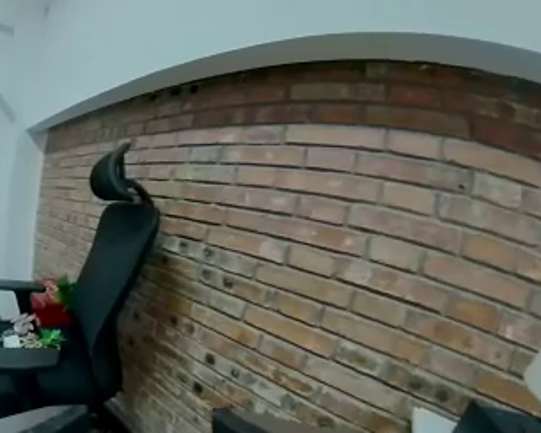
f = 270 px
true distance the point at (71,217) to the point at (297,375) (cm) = 122.6
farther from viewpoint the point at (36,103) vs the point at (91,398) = point at (36,103)
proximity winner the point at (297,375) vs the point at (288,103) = point at (297,375)
